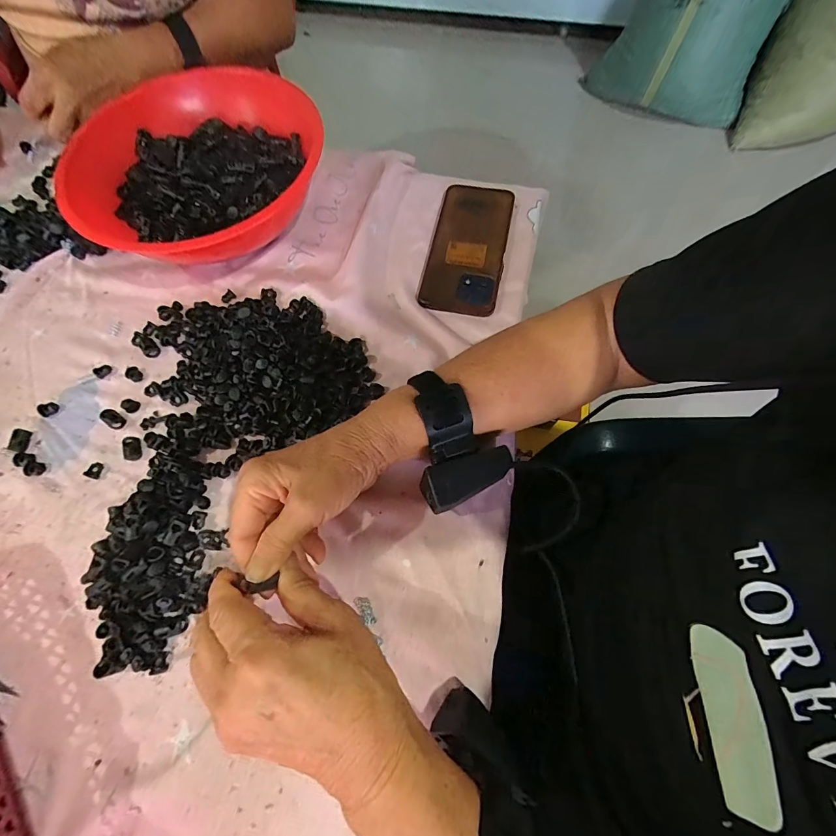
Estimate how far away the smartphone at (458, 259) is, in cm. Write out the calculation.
Edges: (480, 186), (454, 313)
Physical size parallel to the image plane ~ 13.5 cm
Size in pixels = sqrt((480 - 454)**2 + (313 - 186)**2) = 130 px
Focal length ~ 380 px
Depth = focal length * physical size / size in pixels = 380 * 13.5 / 130 = 39.5 cm
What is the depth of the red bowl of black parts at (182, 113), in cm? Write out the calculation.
Edges: (58, 159), (320, 159)
Physical size parallel to the image plane ~ 27.2 cm
Size in pixels = 320 - 58 = 262 px
Depth = focal length * physical size / size in pixels = 380 * 27.2 / 262 = 39.5 cm
